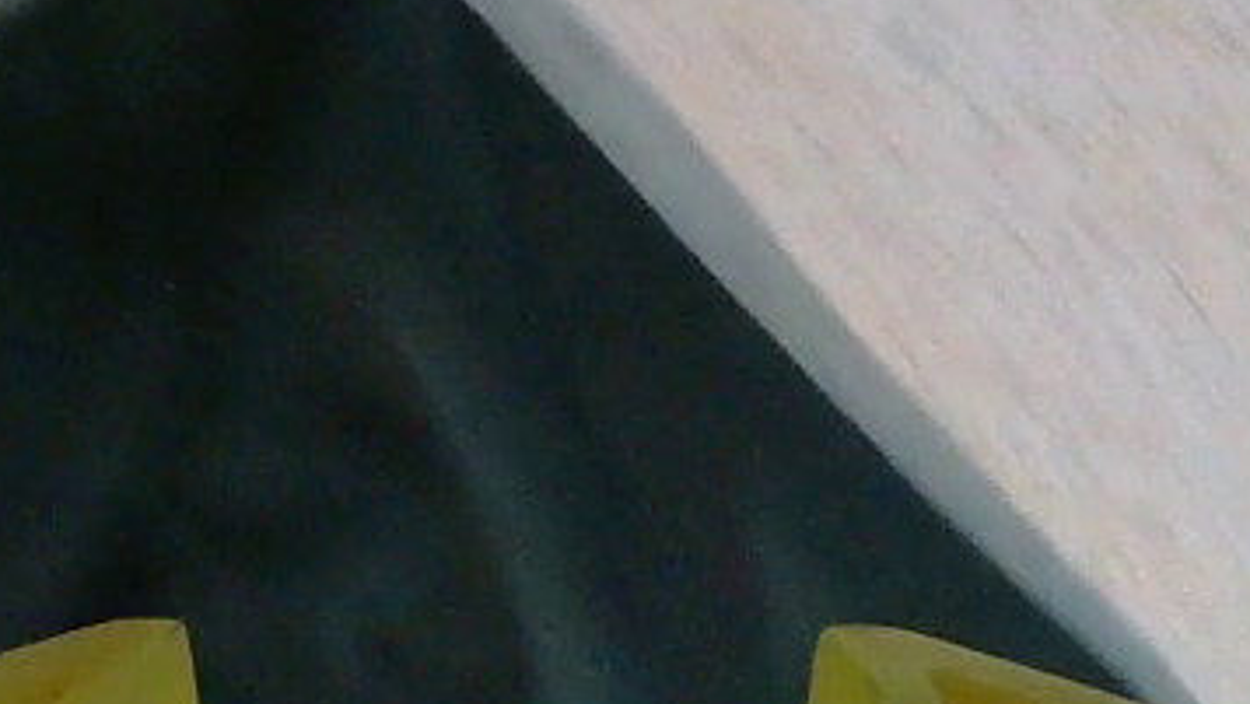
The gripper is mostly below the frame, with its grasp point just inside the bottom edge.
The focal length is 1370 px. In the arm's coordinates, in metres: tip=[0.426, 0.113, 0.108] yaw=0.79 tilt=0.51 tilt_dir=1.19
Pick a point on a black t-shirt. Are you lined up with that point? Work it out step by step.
Black t-shirt: pixel (313, 411)
Spot straight below the gripper: (167, 277)
Offset right in the picture ≈ 0.018 m
Offset up in the picture ≈ -0.023 m
Picture right, in the arm's axes = (cos(yaw), sin(yaw)) = (cos(0.79), sin(0.79)) = (0.704, 0.710)
Picture up, in the arm's axes = (-sin(yaw), cos(yaw)) = (-0.710, 0.704)
Move = offset right * picture right + offset up * picture up = 0.018 * (0.704, 0.710) + (-0.023) * (-0.710, 0.704) = (0.029, -0.003) m
Goal = tip + move = (0.426, 0.113) + (0.029, -0.003) = (0.455, 0.110) m
Length of the move = sqrt(0.029^2 + (-0.003)^2) = 0.029 m
Lined up (within 0.02 m)? 0.029 >= 0.02, so no
